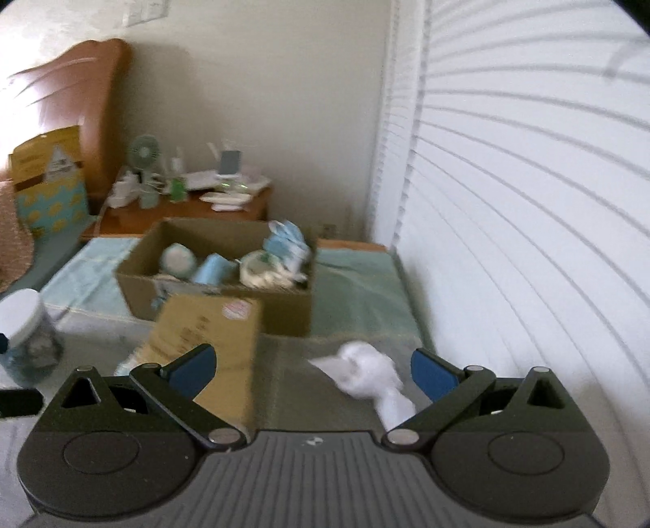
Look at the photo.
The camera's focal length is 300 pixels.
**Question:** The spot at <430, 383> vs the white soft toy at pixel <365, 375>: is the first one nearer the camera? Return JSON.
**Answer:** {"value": true}

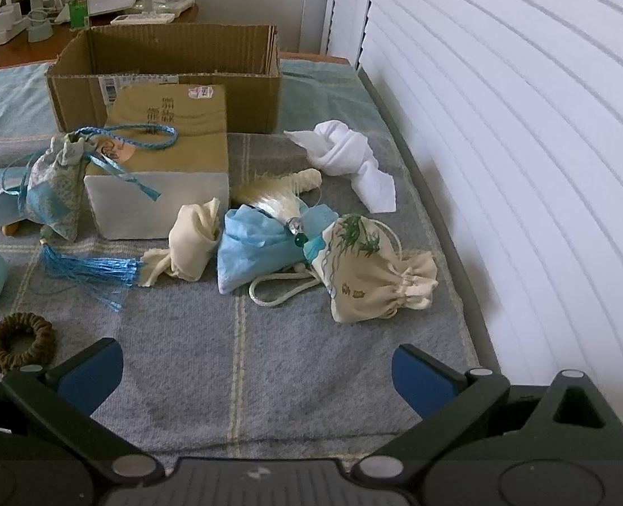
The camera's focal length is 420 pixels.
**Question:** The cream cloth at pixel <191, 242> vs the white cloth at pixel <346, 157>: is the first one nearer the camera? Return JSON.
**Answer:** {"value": true}

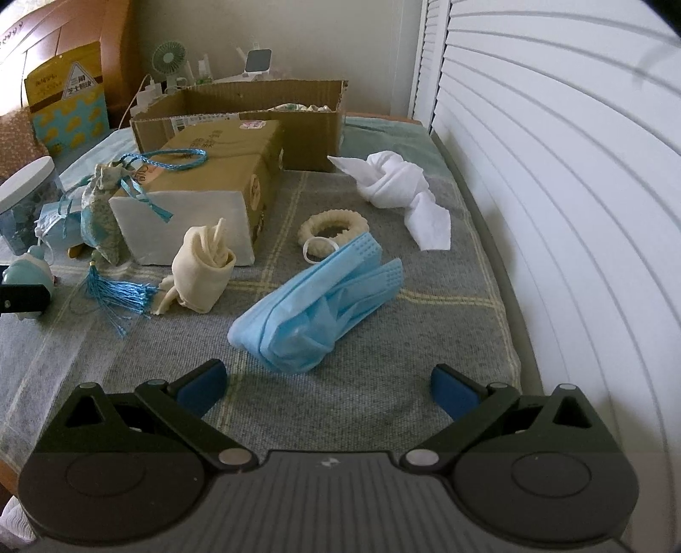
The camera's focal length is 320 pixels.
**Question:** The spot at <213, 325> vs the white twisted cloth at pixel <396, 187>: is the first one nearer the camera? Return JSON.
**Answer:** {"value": true}

